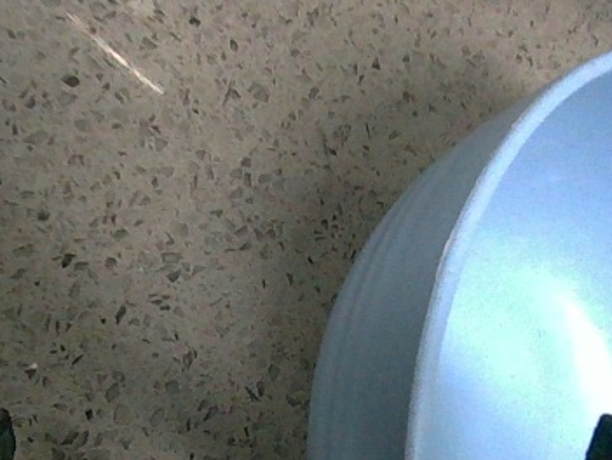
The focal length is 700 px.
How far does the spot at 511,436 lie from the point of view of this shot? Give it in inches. 6.8 in.
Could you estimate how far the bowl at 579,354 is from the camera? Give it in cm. 18.5 cm.
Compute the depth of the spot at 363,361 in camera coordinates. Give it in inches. 3.9 in.
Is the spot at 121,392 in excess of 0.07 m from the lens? Yes.
